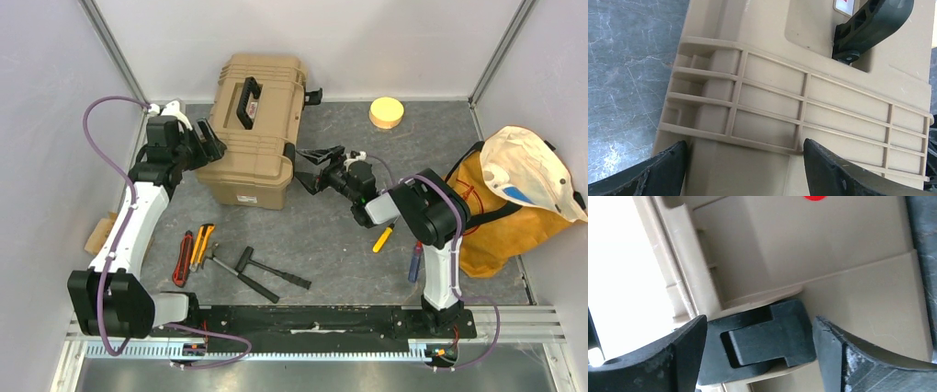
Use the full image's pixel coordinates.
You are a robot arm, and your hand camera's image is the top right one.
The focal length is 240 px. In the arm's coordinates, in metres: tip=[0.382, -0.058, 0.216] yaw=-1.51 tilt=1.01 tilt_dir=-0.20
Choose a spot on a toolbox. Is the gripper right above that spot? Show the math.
Toolbox: pixel (762, 109)
Going straight down, the gripper lands at: (744, 147)
Error right in the picture: about 0.007 m
Error up in the picture: about 0.024 m
Picture right, in the arm's axes = (cos(yaw), sin(yaw)) = (cos(-1.51), sin(-1.51)) = (0.061, -0.998)
Picture up, in the arm's axes = (-sin(yaw), cos(yaw)) = (0.998, 0.061)
Move = error right * picture right + error up * picture up = 0.007 * (0.061, -0.998) + 0.024 * (0.998, 0.061) = (0.024, -0.006) m
Goal = tip + move = (0.382, -0.058) + (0.024, -0.006) = (0.406, -0.064) m
Length of the move = sqrt(0.024^2 + (-0.006)^2) = 0.025 m
Lined up (within 0.02 m)? 0.025 >= 0.02, so no
